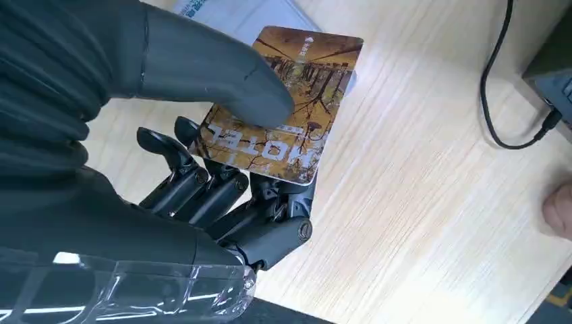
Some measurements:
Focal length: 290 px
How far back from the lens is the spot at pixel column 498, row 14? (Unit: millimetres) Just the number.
257
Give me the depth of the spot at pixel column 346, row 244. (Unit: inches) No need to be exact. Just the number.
11
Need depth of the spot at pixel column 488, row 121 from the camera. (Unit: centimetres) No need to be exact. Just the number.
28
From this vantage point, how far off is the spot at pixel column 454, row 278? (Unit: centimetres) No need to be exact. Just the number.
33
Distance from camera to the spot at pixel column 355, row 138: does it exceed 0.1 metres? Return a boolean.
true
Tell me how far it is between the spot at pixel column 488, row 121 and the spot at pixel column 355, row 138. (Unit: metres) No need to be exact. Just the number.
0.14
